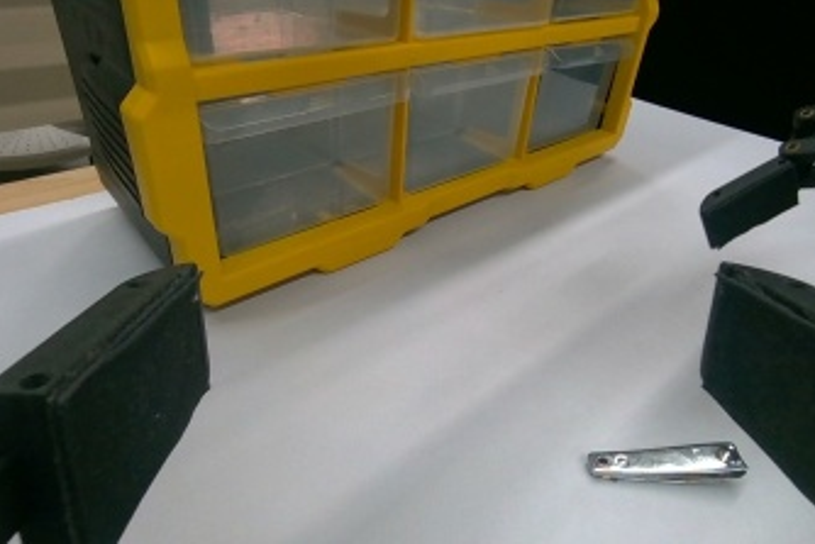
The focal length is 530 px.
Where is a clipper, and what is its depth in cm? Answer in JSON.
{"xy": [667, 462], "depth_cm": 20.6}
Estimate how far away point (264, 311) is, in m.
0.274
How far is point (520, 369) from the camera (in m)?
0.247
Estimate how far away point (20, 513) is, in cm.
6.1
